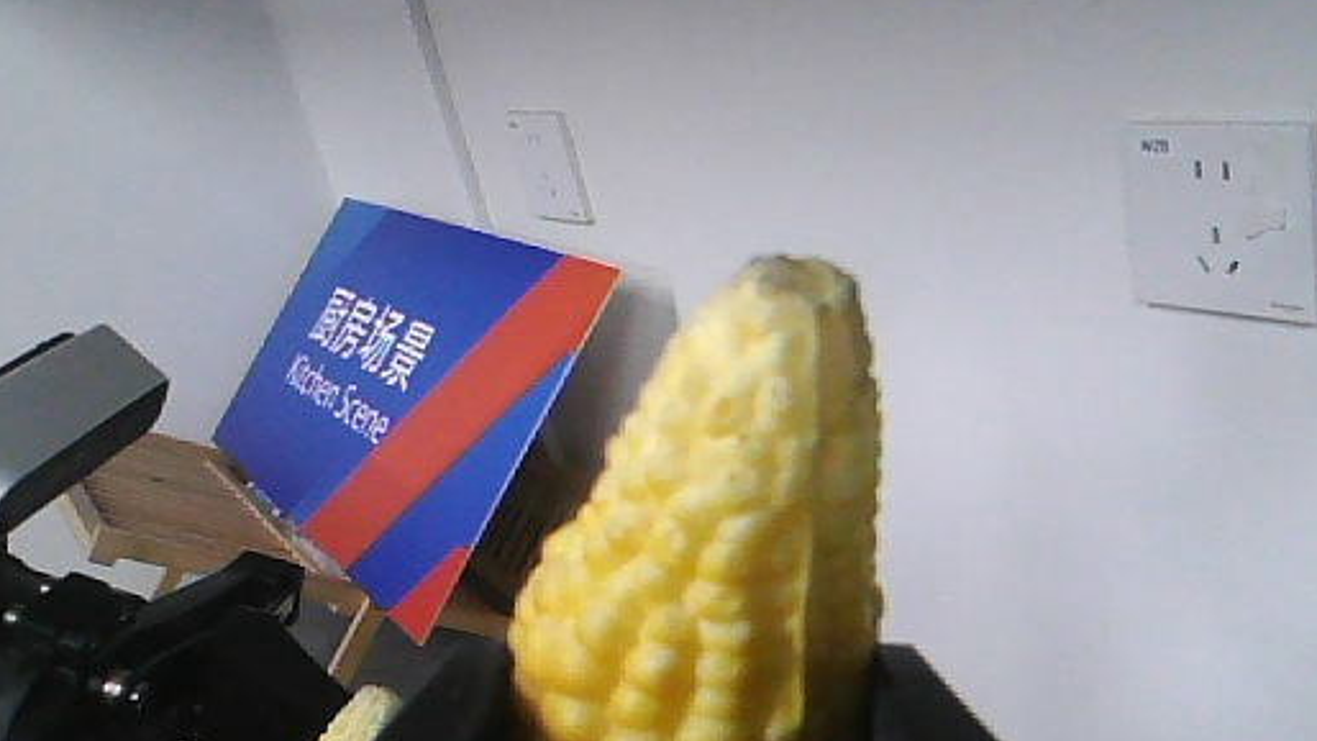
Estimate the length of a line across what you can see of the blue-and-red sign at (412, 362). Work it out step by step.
Physical span ≈ 28.9 cm
Opposite edges: (317, 541), (481, 234)
Span in pixels = √((481 - 317)² + (541 - 234)²) = 348 px
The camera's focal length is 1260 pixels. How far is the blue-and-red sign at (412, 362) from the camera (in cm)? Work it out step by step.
Distance = focal length × physical span / span in pixels = 1260 × 28.9 / 348 = 104.6 cm
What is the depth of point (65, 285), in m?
1.24
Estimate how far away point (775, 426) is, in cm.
10.0
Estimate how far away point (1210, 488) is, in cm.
61.7
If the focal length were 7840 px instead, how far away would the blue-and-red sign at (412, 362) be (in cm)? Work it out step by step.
Distance = focal length × physical span / span in pixels = 7840 × 28.9 / 348 = 651.1 cm
